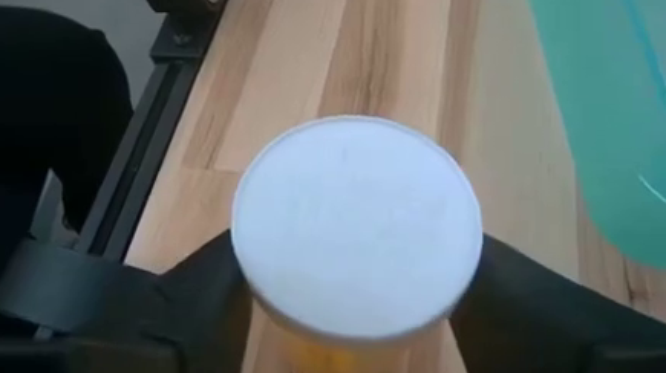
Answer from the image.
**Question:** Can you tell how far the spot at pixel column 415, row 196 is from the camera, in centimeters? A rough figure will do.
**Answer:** 8 cm.

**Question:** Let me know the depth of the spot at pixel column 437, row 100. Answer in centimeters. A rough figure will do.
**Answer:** 18 cm.

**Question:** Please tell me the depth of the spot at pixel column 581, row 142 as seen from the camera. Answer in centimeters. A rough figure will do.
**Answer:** 16 cm.

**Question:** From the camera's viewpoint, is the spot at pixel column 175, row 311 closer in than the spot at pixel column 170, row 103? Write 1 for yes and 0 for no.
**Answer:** 1

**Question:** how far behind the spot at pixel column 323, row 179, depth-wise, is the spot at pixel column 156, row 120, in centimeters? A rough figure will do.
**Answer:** 10 cm.

